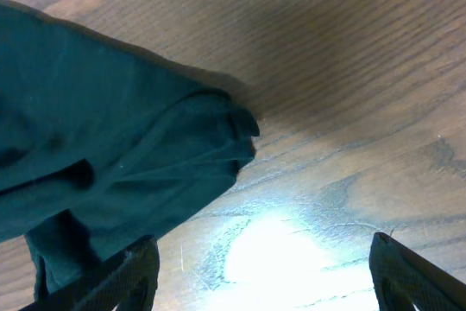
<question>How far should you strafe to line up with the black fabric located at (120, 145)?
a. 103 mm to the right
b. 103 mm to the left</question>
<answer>b</answer>
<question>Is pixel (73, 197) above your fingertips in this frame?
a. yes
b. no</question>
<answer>a</answer>
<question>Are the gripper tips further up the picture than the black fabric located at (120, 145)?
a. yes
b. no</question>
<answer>b</answer>
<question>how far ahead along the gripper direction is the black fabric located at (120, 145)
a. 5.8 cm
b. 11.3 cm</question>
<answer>b</answer>
